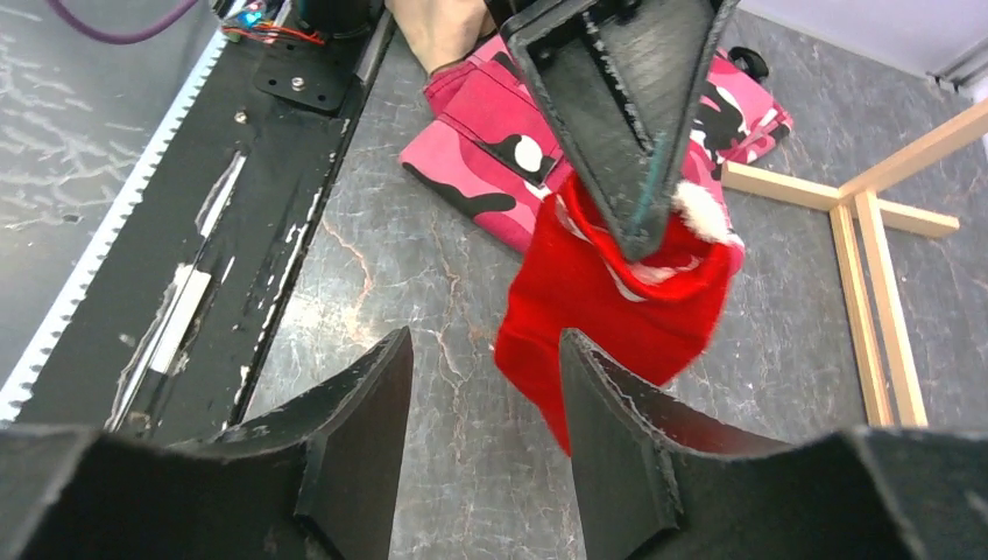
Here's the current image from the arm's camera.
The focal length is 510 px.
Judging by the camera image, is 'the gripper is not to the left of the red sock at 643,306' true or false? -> false
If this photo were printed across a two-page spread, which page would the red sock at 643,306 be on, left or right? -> right
